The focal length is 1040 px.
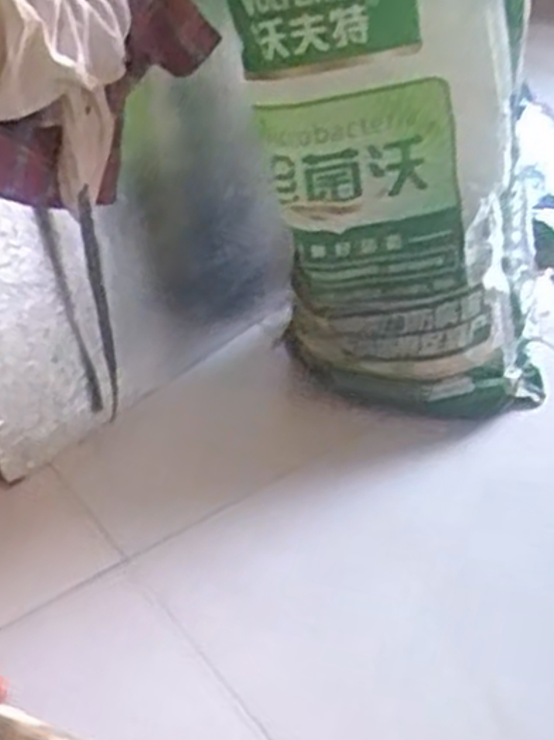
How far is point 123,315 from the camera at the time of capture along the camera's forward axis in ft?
4.894

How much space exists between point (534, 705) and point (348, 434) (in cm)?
45.1

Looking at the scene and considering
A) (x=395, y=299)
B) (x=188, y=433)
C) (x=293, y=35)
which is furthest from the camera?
(x=188, y=433)

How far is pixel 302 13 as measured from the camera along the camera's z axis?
126.1 centimetres

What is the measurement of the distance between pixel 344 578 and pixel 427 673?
16.8cm

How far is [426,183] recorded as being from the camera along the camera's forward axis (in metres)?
1.326

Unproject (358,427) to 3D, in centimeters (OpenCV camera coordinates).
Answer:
(12.1, 8.6, 155.0)

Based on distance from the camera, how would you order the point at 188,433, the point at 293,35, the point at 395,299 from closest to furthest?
1. the point at 293,35
2. the point at 395,299
3. the point at 188,433

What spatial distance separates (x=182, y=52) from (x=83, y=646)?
2.473 ft

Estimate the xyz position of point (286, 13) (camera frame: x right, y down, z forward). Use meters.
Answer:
(0.011, -0.426, 1.258)

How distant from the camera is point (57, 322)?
4.694 feet

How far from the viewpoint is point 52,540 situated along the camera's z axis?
140.1 centimetres

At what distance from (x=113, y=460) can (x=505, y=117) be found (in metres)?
0.743

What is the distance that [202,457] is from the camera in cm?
158.7

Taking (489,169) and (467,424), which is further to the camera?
(467,424)

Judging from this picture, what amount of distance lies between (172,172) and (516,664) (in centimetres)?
83.9

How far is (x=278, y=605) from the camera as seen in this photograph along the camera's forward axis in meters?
1.468

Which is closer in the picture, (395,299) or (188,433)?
(395,299)

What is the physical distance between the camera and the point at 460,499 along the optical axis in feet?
4.867

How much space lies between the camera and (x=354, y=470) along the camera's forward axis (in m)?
1.528

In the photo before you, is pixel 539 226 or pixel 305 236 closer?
pixel 305 236

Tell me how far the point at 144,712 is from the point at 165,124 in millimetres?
787

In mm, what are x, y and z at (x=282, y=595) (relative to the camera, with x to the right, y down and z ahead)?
(8, 320, 1471)
